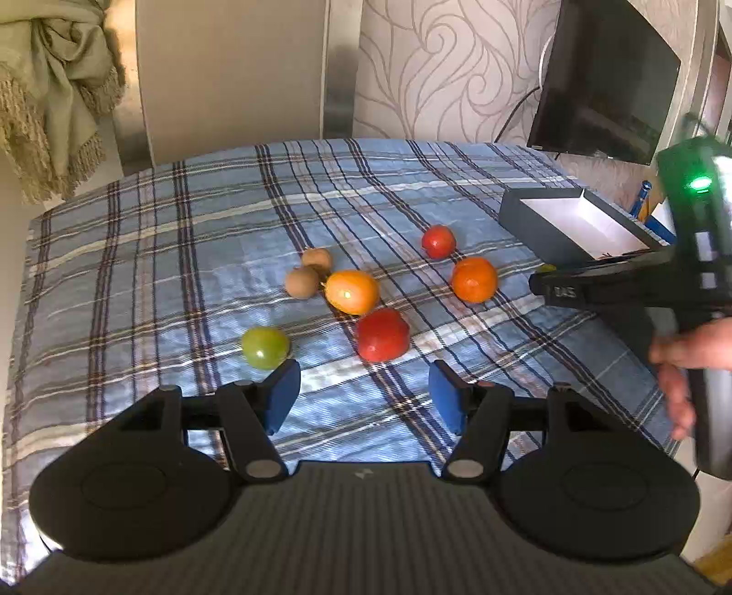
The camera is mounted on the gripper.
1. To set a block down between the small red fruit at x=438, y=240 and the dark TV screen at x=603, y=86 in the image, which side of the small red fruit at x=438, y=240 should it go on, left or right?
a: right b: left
a
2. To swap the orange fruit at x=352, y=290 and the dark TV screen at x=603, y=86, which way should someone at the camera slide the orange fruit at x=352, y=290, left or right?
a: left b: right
b
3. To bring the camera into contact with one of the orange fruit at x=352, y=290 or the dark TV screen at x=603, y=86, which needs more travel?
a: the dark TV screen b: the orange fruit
a
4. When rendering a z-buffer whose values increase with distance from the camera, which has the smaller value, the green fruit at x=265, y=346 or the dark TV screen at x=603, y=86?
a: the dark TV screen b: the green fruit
b
